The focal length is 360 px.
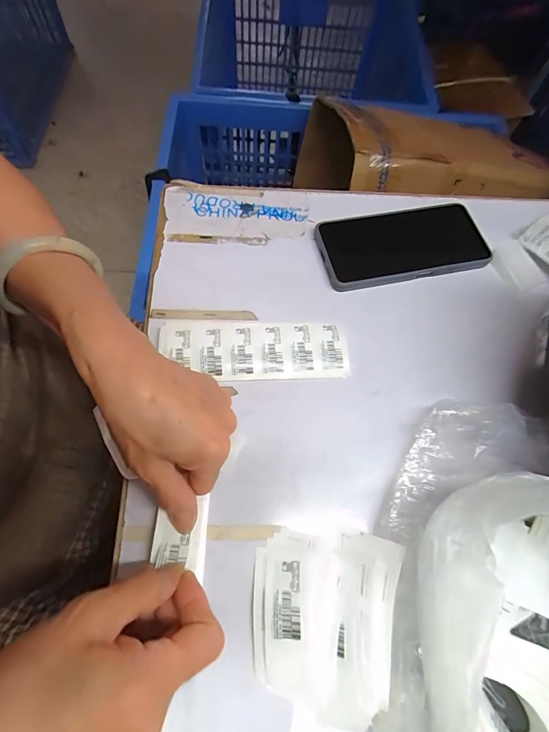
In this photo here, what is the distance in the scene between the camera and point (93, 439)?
34.1 cm

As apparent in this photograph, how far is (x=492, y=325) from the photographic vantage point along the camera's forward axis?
1.103 feet

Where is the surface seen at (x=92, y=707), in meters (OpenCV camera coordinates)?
(-0.073, 0.138, 0.145)

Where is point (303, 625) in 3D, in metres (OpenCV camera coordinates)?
(0.018, 0.162, 0.224)

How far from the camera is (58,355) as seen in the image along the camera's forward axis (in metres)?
0.342

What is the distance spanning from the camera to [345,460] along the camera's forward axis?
0.928 ft

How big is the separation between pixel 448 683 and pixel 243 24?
1.817 m

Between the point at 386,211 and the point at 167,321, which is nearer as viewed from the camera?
the point at 167,321

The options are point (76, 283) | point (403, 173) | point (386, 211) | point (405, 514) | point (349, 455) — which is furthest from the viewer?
point (403, 173)

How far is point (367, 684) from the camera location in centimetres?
20.6

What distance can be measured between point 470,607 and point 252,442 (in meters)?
0.168

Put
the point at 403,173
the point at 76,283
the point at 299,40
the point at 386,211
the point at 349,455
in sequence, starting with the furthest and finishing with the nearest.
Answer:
the point at 299,40 → the point at 403,173 → the point at 386,211 → the point at 349,455 → the point at 76,283

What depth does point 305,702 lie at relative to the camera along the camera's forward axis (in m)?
0.215

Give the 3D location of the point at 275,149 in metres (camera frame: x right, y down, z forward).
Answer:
(0.003, -0.576, 0.957)

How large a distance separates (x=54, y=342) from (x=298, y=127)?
83.0 centimetres

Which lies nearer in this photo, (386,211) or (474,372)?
(474,372)

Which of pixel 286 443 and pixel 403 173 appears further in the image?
pixel 403 173

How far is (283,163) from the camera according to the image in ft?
3.206

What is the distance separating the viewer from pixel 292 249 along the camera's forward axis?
35.4 cm

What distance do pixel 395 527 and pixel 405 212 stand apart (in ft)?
0.991

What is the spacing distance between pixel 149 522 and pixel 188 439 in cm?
9.3

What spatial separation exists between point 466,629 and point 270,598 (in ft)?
0.376

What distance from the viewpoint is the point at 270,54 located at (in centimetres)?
139.2
